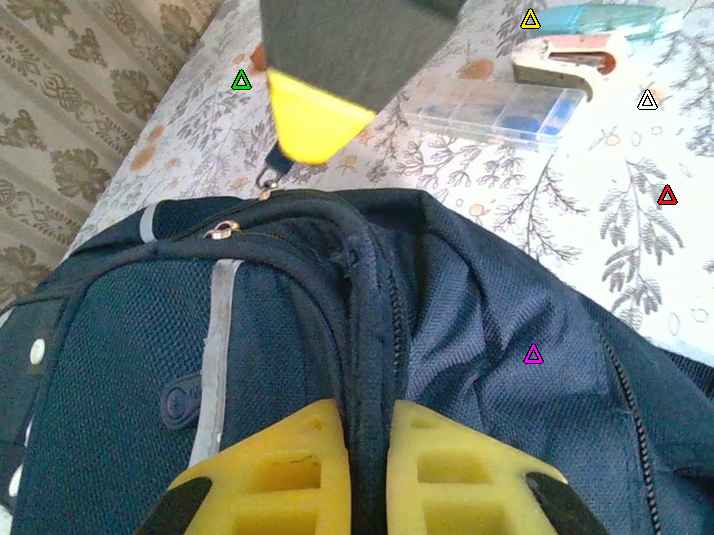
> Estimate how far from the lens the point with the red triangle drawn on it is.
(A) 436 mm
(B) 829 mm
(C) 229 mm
(C)
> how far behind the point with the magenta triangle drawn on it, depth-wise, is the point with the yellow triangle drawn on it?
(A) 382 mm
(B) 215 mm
(B)
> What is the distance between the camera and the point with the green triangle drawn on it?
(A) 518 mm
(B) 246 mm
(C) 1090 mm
(A)
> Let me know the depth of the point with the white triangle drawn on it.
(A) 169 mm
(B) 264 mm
(B)
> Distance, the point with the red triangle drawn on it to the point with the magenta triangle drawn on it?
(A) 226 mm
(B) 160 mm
(B)
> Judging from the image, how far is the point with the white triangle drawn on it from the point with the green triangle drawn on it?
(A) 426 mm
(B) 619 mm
(A)
